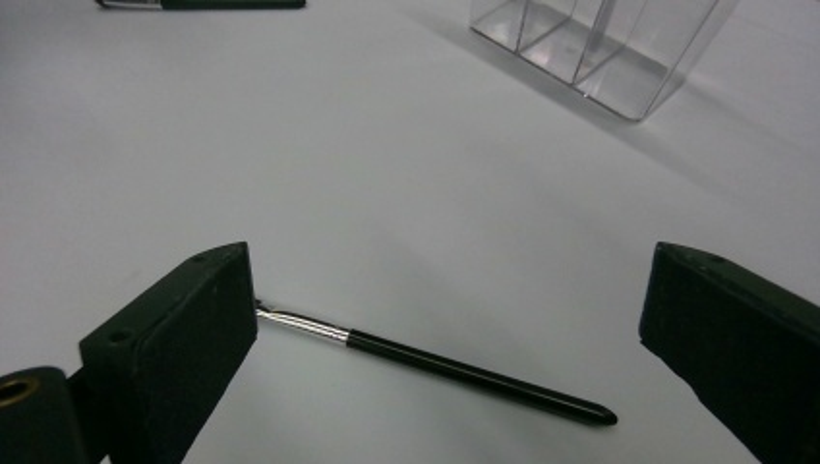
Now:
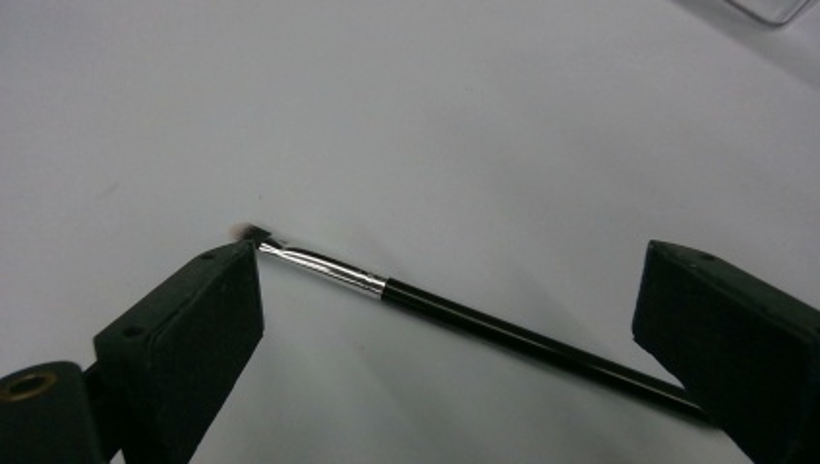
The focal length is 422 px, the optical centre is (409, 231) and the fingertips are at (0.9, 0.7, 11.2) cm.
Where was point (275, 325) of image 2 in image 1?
[259, 370]
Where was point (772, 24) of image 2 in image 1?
[633, 120]
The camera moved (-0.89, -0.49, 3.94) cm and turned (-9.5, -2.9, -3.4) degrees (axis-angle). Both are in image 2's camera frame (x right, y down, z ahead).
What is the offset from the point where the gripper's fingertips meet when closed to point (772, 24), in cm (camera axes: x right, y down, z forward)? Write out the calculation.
In image 1: (633, 120)
Lens distortion: small
Corrected for the turn = (633, 120) rotated by (9.5, 2.9, 3.4) degrees = (685, 52)
Parallax in x = 685 − 772 = -87 px
Pixels from centre = 685 − 409 = 276 px
Depth = (focal length × move right − pixels from centre × move ahead) / parallax = (422 × (-0.89) − 276 × 3.94) / (-87) = (-375.58 − 1087.44) / (-87) = -1463.02 / (-87) = 16.8 cm
Right of the camera ≈ 14.6 cm
Down from the camera ≈ -8.4 cm
From the fingertips = (right, down, depth) − fingertips = (14.6, -8.4, 16.8) − (0.9, 0.7, 11.2) = (13.7, -9.1, 5.6) cm
Would the fingertips close on that exact spot? no
